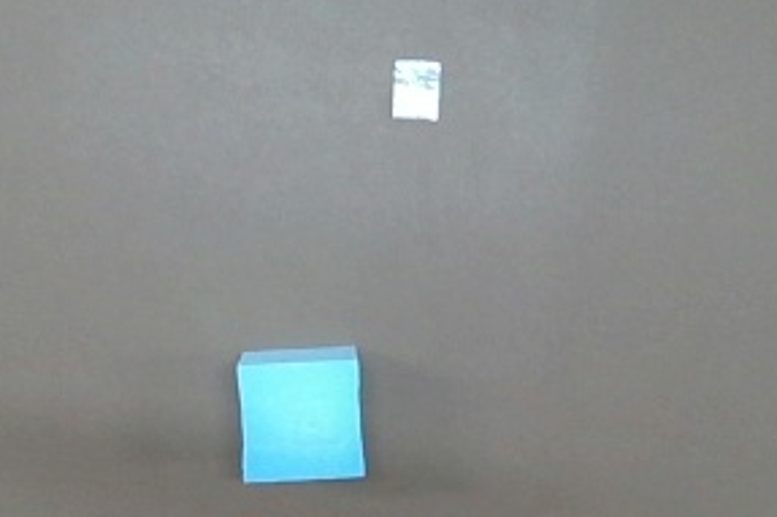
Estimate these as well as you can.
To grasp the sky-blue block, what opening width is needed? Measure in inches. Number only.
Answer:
2.3
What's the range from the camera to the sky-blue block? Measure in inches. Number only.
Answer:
20.8
